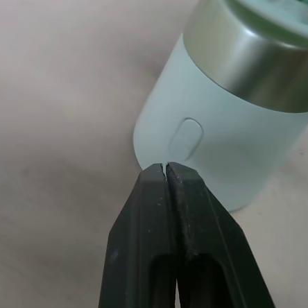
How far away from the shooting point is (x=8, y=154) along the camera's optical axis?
134 mm

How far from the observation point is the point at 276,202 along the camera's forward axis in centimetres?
15.3

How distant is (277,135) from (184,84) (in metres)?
0.04

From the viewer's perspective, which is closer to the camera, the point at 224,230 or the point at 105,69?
the point at 224,230

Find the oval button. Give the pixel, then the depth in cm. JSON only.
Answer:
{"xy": [188, 138], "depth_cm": 11.9}

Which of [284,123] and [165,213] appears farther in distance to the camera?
[284,123]

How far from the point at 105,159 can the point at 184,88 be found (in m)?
0.06

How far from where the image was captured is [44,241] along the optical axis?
0.372 feet

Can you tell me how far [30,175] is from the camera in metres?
0.13

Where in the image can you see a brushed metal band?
(261, 59)

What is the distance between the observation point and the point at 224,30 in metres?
0.10

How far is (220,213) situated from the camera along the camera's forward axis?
0.07 metres

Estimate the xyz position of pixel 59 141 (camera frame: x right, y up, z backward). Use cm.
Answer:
(-5.1, 0.7, -14.5)

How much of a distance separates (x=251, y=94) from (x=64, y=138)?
0.10 m

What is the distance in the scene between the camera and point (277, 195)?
0.511 feet

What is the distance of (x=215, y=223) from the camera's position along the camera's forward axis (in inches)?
2.51

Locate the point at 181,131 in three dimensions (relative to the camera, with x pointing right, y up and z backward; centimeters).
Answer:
(1.2, 1.0, -12.0)

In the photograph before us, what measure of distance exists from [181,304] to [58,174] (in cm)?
9.2

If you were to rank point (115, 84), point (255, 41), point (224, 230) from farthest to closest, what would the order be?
point (115, 84), point (255, 41), point (224, 230)
